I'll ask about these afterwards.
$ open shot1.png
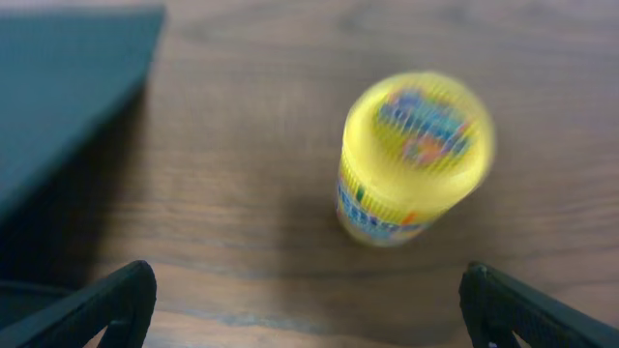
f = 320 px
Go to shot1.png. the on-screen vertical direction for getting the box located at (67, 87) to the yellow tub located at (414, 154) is down
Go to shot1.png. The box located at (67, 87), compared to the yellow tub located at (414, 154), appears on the left side in the image.
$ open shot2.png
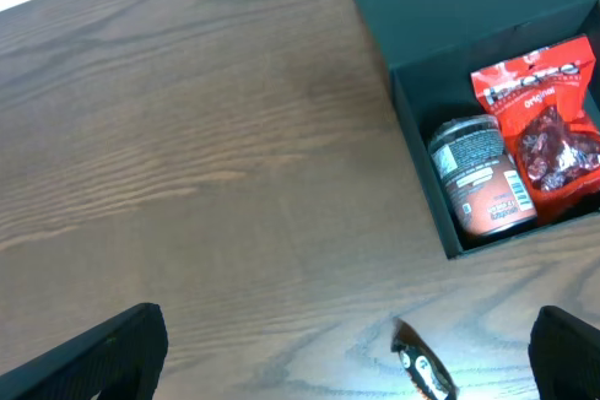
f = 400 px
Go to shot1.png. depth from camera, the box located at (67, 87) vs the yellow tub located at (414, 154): farther
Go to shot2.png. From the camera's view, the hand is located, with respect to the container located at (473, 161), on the left.
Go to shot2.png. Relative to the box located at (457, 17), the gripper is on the left.
